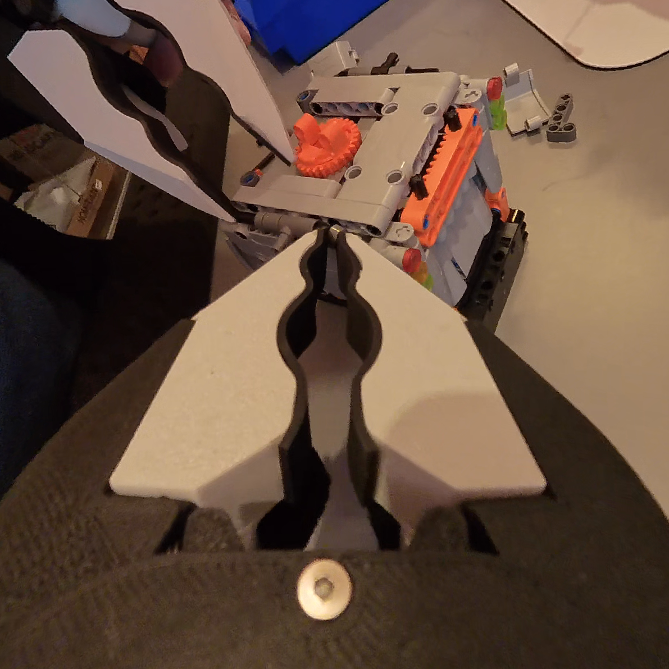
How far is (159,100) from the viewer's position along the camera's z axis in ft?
0.69

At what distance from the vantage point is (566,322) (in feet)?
0.68

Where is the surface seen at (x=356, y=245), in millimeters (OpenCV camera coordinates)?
(6, -25, 119)

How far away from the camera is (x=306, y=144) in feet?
0.57

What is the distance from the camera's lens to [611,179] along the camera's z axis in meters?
0.23

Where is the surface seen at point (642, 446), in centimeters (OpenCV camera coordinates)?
(11.6, 3.9, 17.8)

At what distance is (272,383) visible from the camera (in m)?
0.08

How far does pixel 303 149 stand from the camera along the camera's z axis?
173 mm

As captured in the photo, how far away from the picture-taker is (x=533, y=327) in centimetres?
21.3

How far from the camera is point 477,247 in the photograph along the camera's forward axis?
20.0 cm

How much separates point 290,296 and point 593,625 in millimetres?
73

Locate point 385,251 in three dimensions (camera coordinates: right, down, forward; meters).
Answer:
(0.017, -0.029, 0.147)

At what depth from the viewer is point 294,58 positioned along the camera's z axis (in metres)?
0.40

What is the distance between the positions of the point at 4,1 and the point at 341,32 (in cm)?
33.0
